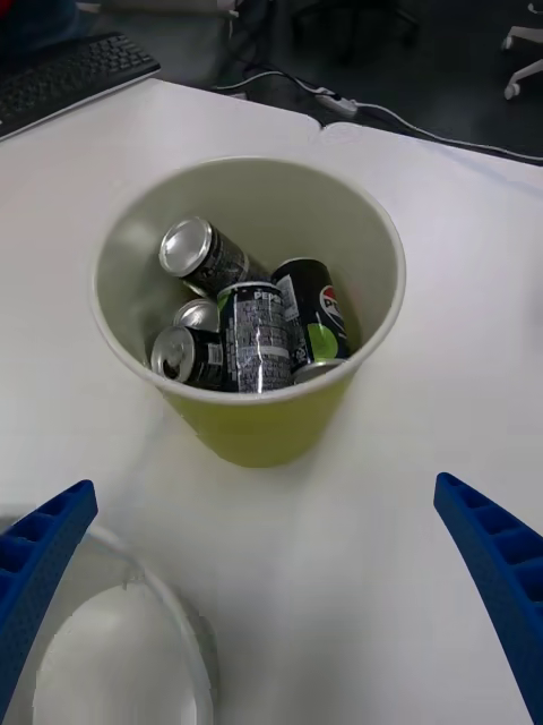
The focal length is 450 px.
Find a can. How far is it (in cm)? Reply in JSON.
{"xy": [253, 329], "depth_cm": 31.8}
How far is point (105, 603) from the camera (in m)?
0.402
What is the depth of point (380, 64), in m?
2.323
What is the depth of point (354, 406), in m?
0.489
